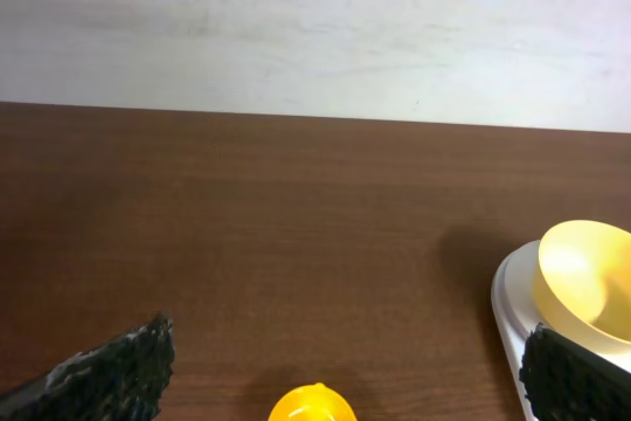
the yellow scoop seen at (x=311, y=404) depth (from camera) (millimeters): 278
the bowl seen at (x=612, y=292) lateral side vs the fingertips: right
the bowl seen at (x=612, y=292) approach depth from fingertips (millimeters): 207
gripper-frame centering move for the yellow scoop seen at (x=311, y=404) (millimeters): 31 left, 177 down
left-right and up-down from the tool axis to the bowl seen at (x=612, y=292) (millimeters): 237 right, 147 down
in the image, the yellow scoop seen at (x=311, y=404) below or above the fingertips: below
